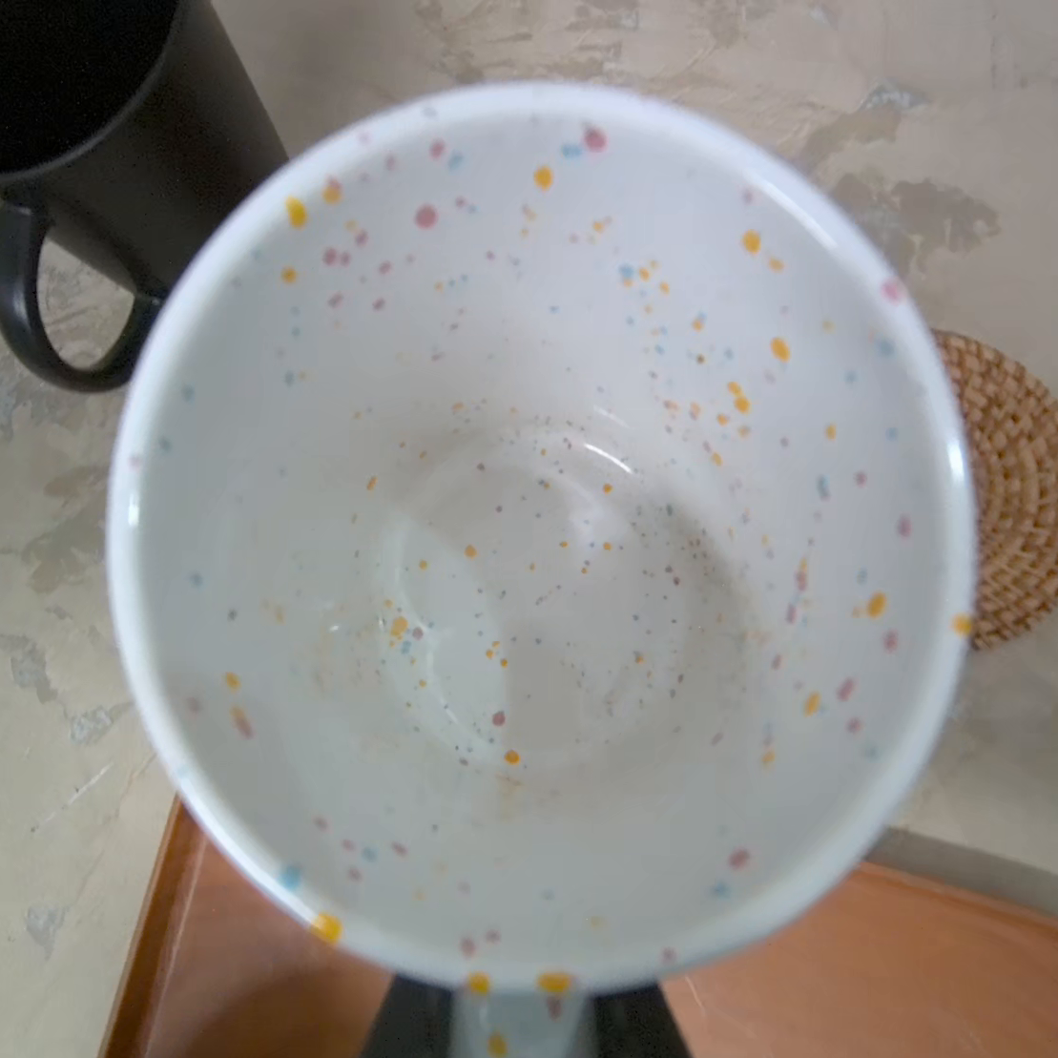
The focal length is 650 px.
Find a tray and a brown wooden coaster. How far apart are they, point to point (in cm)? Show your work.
Tray: pixel (929, 1015), depth ≈ 19.1 cm
Brown wooden coaster: pixel (1031, 474), depth ≈ 21.2 cm
Gap in the image plane ≈ 16.0 cm
Depth gap = 21.2 − 19.1 = 2.1 cm
Total distance = √(gap in the image plane² + depth gap²) = √(16.0² + 2.1²) = 16.1 cm
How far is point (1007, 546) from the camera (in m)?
0.21
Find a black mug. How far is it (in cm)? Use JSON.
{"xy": [128, 153], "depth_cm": 17.0}
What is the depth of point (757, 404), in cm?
8.8
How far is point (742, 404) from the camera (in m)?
0.09
